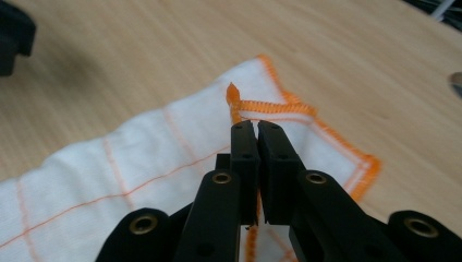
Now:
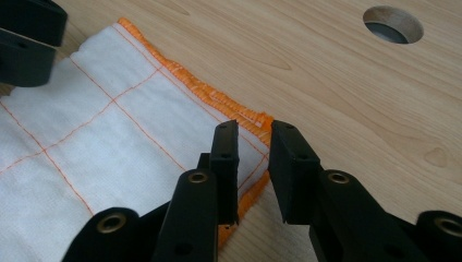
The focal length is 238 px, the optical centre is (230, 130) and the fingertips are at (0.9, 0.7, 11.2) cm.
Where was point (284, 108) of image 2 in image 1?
[384, 152]
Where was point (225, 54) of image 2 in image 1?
[330, 94]
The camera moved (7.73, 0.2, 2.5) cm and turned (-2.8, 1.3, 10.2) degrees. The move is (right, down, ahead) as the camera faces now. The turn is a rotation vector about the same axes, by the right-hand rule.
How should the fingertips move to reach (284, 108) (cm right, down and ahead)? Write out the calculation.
Same point in image 1: (384, 152)
Lens distortion: small
Without the rotation = (384, 152) rotated by (2.8, -1.3, -10.2) degrees = (377, 113)
Parallax in x = 377 − 284 = 93 px
Pixels from centre = 377 − 230 = 147 px
Depth = (focal length × move right − pixels from centre × move ahead) ÷ parallax = (238 × 7.73 − 147 × 2.5) ÷ 93 = (1839.74 − 367.5) ÷ 93 = 1472.24 ÷ 93 = 15.8 cm
Right of the camera = (x − centre x) × depth ÷ focal length = (284 − 230) × 15.8 ÷ 238 = 3.6 cm
Down from the camera = (y − centre y) × depth ÷ focal length = (108 − 130) × 15.8 ÷ 238 = -1.5 cm
From the fingertips = (right, down, depth) − fingertips = (3.6, -1.5, 15.8) − (0.9, 0.7, 11.2) = (2.7, -2.2, 4.6) cm
Is that point where the fingertips would close? no
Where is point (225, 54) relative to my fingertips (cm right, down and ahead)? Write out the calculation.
Same point in image 1: (330, 94)
Lens distortion: small
Without the rotation = (330, 94) rotated by (2.8, -1.3, -10.2) degrees = (316, 66)
Parallax in x = 316 − 225 = 91 px
Pixels from centre = 316 − 230 = 86 px
Depth = (focal length × move right − pixels from centre × move ahead) ÷ parallax = (238 × 7.73 − 86 × 2.5) ÷ 91 = (1839.74 − 215) ÷ 91 = 1624.74 ÷ 91 = 17.9 cm
Right of the camera = (x − centre x) × depth ÷ focal length = (225 − 230) × 17.9 ÷ 238 = -0.4 cm
Down from the camera = (y − centre y) × depth ÷ focal length = (54 − 130) × 17.9 ÷ 238 = -5.7 cm
From the fingertips = (right, down, depth) − fingertips = (-0.4, -5.7, 17.9) − (0.9, 0.7, 11.2) = (-1.3, -6.4, 6.7) cm
Is that point where the fingertips would close? no
